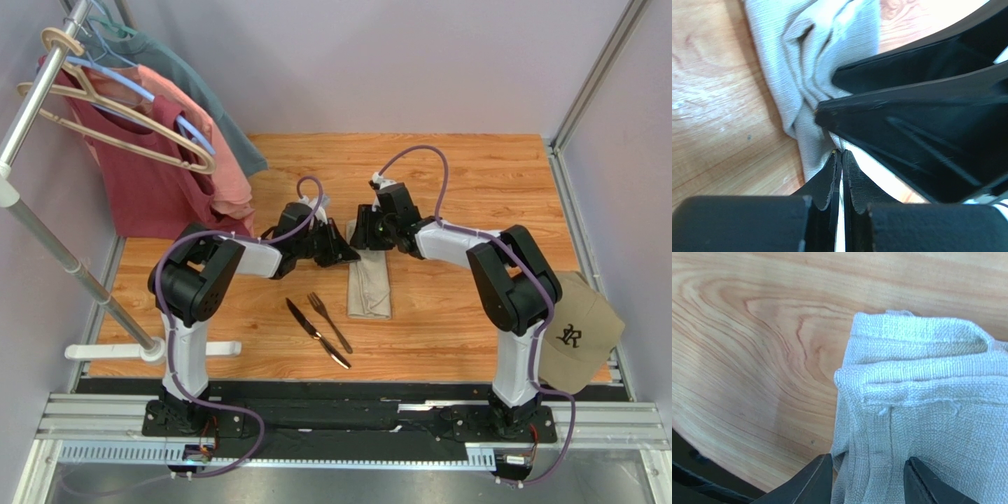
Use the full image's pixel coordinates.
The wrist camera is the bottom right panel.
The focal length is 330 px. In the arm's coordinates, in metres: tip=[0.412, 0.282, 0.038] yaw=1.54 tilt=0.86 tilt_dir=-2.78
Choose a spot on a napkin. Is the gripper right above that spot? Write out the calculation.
Napkin: at (944, 412)
Where the gripper would land: (868, 463)
Offset right in the picture ≈ 0.034 m
Offset up in the picture ≈ 0.024 m
Picture right, in the arm's axes = (cos(yaw), sin(yaw)) = (cos(1.54), sin(1.54)) = (0.031, 1.000)
Picture up, in the arm's axes = (-sin(yaw), cos(yaw)) = (-1.000, 0.031)
Move = offset right × picture right + offset up × picture up = 0.034 × (0.031, 1.000) + 0.024 × (-1.000, 0.031) = (-0.023, 0.035) m
Target = tip + move = (0.412, 0.282) + (-0.023, 0.035) = (0.389, 0.317) m
Distance to move = √((-0.023)² + 0.035²) = 0.042 m
Lined up (within 0.02 m)? 0.042 ≥ 0.02, so no
